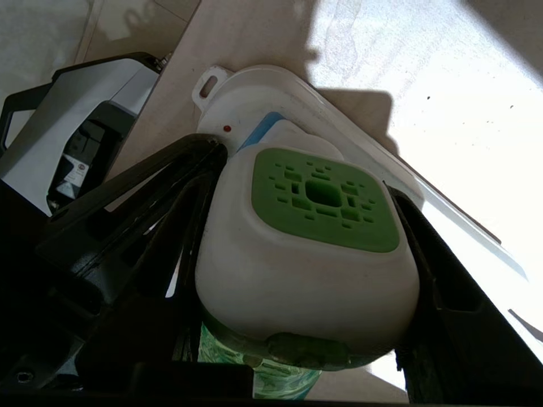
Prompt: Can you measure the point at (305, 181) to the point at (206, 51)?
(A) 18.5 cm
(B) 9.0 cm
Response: (B) 9.0 cm

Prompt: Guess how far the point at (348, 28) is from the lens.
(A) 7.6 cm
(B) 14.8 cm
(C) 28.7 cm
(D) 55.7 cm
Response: (B) 14.8 cm

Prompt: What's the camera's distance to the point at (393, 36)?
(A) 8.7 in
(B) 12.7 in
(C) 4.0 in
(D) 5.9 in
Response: (D) 5.9 in

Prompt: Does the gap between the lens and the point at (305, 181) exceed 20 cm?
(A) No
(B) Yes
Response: (A) No

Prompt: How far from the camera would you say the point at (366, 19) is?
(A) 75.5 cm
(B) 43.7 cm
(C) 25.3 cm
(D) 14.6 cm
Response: (D) 14.6 cm

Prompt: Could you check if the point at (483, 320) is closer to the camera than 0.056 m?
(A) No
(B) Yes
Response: (A) No

